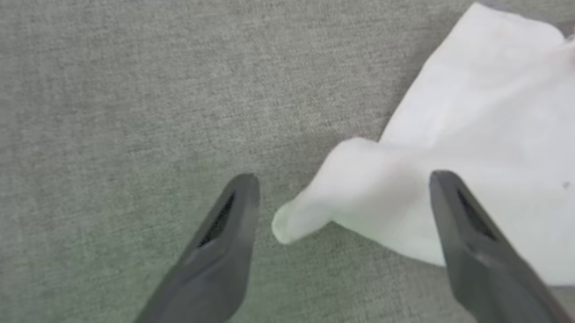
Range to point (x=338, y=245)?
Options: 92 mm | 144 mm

144 mm

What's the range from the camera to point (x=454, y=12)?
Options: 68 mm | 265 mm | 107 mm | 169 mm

169 mm

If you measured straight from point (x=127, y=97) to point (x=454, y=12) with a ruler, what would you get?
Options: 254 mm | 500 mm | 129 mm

129 mm

